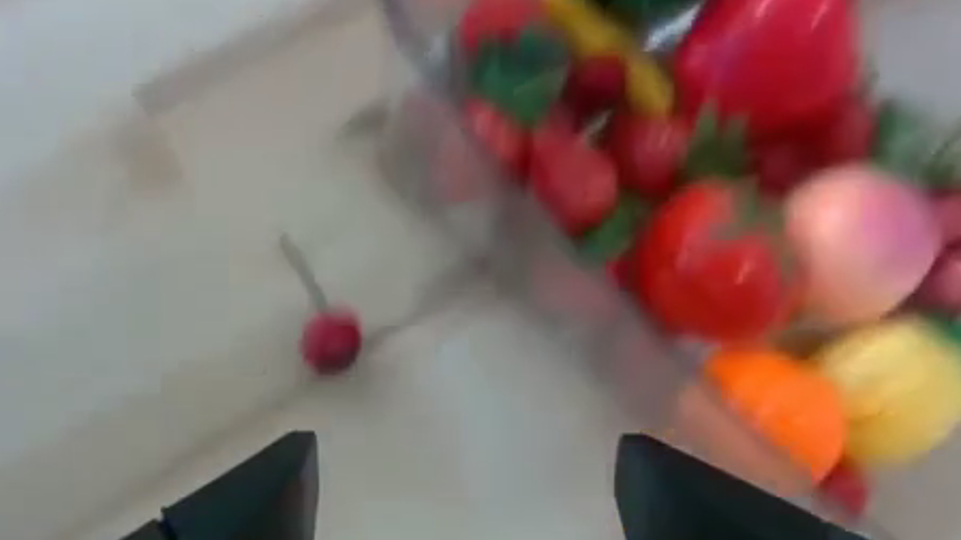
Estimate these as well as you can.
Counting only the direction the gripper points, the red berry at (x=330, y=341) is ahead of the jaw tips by 120 mm.
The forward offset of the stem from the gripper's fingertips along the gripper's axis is 144 mm.
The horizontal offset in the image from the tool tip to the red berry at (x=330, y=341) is 36 mm left.
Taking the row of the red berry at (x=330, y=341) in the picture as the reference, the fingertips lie below it.
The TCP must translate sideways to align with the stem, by 50 mm left.
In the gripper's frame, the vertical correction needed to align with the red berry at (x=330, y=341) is 24 mm down.
